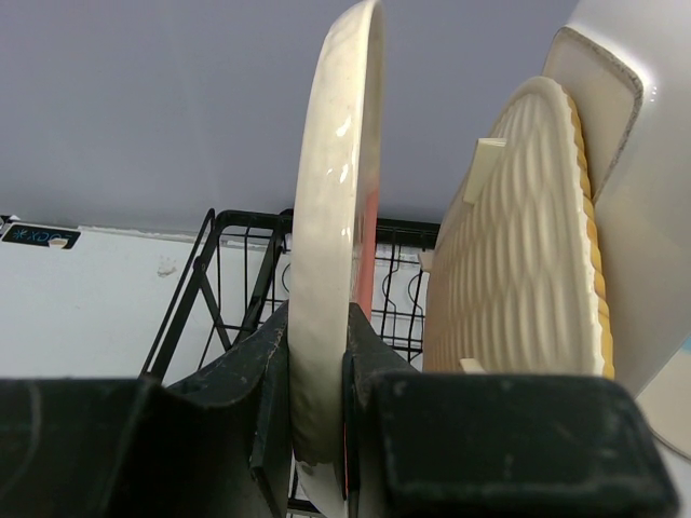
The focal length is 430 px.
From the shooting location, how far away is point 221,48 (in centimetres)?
43.1

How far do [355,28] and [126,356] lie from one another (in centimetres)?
52.2

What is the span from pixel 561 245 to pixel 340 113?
0.090 meters

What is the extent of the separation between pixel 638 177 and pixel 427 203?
0.457m

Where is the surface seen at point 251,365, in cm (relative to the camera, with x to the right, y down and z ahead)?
(-1.8, 2.1, 8.7)

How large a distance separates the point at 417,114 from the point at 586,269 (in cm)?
38.1

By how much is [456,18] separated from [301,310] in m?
0.388

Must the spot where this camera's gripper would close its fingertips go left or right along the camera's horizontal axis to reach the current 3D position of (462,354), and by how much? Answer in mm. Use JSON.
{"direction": "right", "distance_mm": 60}

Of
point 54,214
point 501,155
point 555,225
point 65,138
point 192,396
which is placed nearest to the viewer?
point 192,396

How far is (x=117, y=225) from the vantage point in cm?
66.6

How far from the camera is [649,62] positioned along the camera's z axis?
5.03 inches

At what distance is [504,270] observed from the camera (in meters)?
0.168

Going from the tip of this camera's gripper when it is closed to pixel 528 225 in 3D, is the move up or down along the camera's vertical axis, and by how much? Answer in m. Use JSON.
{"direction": "up", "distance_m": 0.031}

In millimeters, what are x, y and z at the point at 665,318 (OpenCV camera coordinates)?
(103, 18, 132)

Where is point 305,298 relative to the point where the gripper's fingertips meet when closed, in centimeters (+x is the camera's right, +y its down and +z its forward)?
(-0.2, -0.9, -5.1)

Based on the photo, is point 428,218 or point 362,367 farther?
point 428,218

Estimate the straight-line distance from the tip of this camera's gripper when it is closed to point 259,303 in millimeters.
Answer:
401

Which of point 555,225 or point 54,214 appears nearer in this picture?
point 555,225

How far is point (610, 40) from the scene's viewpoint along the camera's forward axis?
0.488 feet

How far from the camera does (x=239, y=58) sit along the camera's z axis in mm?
439

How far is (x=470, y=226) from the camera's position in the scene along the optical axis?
0.677ft

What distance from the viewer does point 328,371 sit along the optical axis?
0.102 meters

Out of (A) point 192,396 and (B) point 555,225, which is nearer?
(A) point 192,396

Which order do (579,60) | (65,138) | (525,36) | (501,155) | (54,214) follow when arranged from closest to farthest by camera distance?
(579,60) → (501,155) → (525,36) → (65,138) → (54,214)

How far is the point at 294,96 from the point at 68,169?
1.153 ft

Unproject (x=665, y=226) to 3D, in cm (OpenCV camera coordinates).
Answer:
(9.8, -1.1, 12.5)

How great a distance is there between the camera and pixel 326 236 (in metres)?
0.097
